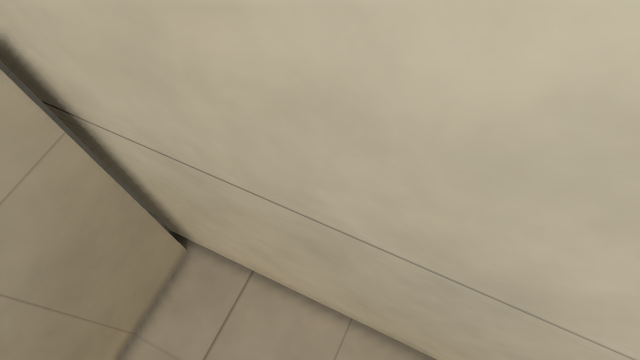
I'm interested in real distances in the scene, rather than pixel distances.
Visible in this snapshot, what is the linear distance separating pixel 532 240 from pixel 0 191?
2.199 feet

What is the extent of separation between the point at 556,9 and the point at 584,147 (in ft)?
0.31

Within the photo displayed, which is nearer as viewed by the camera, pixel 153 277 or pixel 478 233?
pixel 478 233

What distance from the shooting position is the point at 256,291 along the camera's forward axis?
110.0 cm

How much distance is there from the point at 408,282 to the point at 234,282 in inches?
25.67

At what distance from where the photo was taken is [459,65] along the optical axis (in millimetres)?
225

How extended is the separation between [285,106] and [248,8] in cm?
9.5

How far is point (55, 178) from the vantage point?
64.3 centimetres

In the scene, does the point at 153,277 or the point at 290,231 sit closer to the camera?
the point at 290,231

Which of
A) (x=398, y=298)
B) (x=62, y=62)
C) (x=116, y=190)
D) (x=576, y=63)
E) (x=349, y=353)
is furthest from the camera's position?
(x=349, y=353)

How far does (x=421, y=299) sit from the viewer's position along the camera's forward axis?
0.63 m

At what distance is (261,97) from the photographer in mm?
345

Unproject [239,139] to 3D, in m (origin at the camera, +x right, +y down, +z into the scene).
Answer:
(-0.088, -0.044, 0.437)

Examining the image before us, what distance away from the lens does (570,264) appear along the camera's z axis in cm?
34.8

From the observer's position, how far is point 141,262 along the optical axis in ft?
3.15

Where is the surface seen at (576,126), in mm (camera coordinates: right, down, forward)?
(143, -30, 224)

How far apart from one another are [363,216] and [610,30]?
1.038 feet

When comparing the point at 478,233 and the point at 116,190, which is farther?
the point at 116,190

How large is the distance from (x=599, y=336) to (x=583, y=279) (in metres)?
0.14

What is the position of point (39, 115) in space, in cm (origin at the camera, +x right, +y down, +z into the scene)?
(-40.2, -9.3, 57.7)

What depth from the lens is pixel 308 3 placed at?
0.773 feet

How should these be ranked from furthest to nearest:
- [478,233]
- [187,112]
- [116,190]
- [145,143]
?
[116,190]
[145,143]
[187,112]
[478,233]

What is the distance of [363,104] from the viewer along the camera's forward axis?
0.956ft
